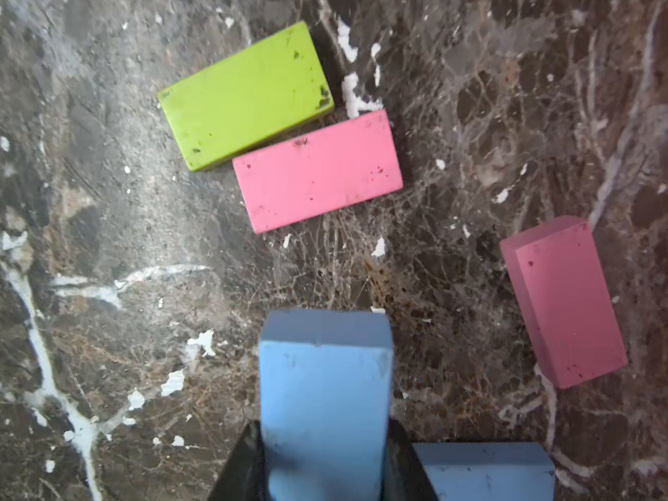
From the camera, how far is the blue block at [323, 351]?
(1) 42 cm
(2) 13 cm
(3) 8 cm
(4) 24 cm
3
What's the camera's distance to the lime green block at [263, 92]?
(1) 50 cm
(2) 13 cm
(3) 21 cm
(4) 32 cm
2
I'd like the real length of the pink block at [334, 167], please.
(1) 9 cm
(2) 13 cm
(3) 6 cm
3
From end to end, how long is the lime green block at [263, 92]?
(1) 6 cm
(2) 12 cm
1
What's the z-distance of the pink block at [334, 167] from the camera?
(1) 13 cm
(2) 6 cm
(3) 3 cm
1
